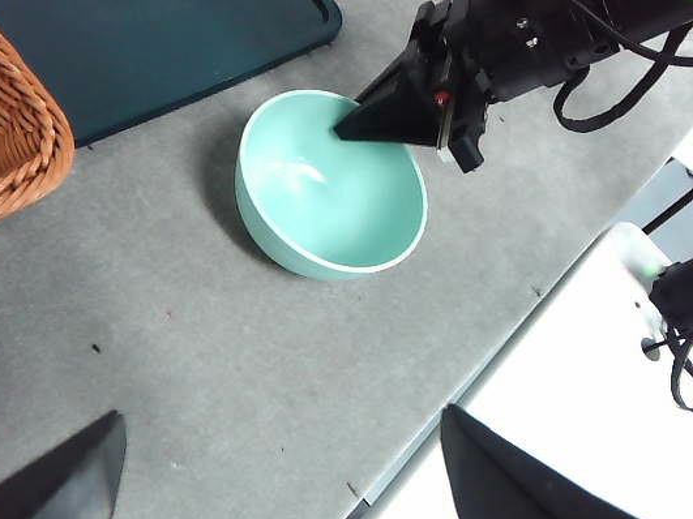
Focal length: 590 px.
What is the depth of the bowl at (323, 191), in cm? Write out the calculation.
Real size ≈ 11.7 cm
Opposite edges: (331, 93), (331, 279)
Size in the image = 279 − 93 = 186 px
Depth = focal length × real size ÷ size in the image = 590 × 11.7 ÷ 186 = 37.1 cm
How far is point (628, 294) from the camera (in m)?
0.487
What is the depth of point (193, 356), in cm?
32.5
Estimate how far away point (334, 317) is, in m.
0.371
